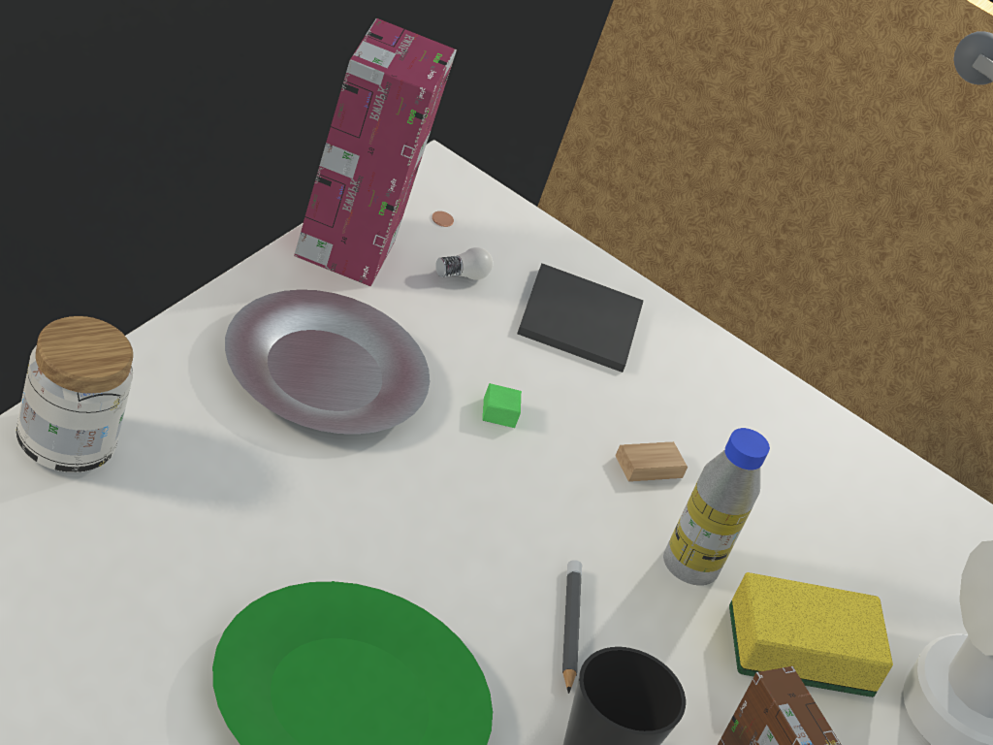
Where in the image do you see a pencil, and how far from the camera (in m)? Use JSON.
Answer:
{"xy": [571, 623], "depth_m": 1.642}

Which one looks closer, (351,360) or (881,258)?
(351,360)

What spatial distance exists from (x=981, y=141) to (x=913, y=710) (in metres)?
0.66

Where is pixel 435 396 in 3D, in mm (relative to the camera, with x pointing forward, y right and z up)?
(1797, -48, -19)

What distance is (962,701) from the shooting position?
5.439 feet

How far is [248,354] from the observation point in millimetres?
1756

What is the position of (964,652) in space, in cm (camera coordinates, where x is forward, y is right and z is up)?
(165.3, 33.8, -20.2)

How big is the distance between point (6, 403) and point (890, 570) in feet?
4.42

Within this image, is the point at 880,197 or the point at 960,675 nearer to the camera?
the point at 960,675

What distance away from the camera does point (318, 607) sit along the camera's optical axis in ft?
5.19

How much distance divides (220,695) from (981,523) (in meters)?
0.69

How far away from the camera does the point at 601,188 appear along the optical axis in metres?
2.38

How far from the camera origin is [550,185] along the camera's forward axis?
242.1 cm

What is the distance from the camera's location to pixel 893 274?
2233 mm

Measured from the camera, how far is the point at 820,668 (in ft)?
5.45

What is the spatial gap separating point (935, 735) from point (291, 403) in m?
0.54

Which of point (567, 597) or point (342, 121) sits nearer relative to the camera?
point (567, 597)

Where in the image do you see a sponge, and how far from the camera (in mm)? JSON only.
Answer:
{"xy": [811, 633], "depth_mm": 1662}

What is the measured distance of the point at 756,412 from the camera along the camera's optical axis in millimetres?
1893
